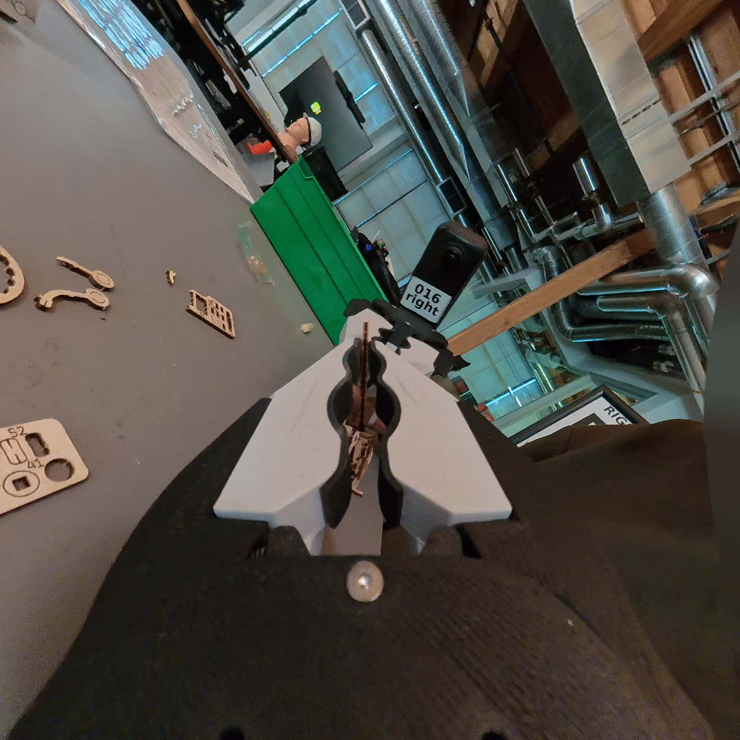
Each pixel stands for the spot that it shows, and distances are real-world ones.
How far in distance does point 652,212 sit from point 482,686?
3066 mm

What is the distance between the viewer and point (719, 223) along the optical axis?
7.006 feet

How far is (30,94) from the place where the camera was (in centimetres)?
16.9

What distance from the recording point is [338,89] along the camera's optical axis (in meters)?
4.983

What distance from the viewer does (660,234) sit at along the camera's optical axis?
217.0 centimetres

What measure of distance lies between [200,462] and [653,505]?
309 mm

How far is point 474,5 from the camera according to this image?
3.291m

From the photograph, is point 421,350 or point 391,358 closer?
point 391,358

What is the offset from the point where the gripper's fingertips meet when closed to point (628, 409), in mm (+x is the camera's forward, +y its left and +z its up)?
(594, -622, -109)

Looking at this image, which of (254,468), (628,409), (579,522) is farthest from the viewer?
(628,409)

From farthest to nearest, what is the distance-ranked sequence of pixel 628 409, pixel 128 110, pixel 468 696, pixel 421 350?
pixel 628 409 → pixel 128 110 → pixel 421 350 → pixel 468 696

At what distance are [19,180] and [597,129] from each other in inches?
120.81

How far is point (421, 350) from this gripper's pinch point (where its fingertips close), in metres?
0.070

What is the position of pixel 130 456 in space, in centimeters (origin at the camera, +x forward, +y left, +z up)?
(11.6, 8.9, -3.2)

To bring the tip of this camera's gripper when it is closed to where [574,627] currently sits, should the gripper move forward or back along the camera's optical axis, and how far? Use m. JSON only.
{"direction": "back", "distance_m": 0.107}

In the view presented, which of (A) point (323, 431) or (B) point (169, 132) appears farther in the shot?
(B) point (169, 132)

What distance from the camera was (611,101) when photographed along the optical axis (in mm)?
1960

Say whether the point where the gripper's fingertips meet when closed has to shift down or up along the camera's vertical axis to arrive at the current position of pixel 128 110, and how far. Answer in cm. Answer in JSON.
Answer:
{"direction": "up", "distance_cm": 20.7}

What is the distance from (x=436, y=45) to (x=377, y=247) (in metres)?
4.068

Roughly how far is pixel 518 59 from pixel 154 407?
15.741 feet

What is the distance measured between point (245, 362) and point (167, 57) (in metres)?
0.592

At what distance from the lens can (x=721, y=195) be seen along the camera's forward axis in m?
2.290

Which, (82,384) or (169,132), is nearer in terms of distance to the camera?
(82,384)

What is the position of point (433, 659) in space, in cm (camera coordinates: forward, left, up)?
(4.2, -0.9, -4.0)

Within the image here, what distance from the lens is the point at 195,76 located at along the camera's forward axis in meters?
3.743

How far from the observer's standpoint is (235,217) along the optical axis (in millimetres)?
374

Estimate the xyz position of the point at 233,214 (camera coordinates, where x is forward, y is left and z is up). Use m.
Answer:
(0.370, 0.162, 0.185)
